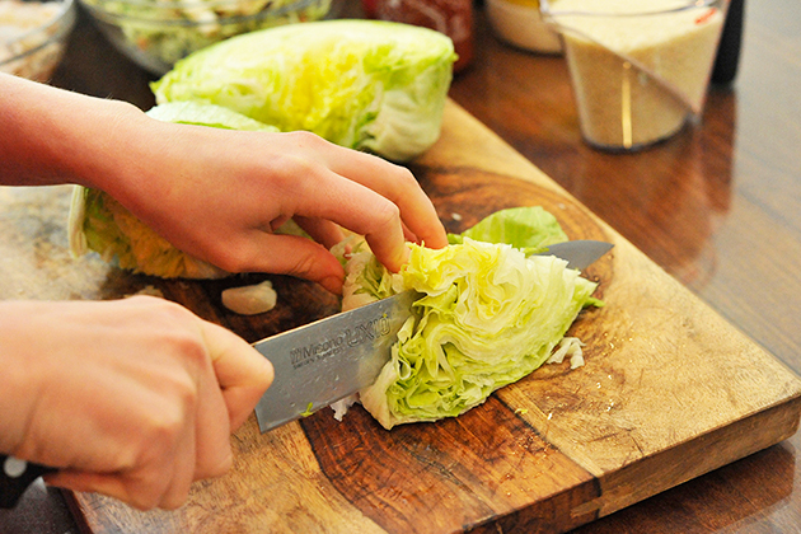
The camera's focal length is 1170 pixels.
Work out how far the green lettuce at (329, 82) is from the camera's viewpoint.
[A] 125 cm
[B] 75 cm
[B] 75 cm
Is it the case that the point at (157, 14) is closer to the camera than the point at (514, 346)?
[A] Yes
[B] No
[B] No
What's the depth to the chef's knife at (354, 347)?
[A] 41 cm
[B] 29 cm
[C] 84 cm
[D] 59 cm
[D] 59 cm
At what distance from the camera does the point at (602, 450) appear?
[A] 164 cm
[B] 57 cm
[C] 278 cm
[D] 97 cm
[B] 57 cm
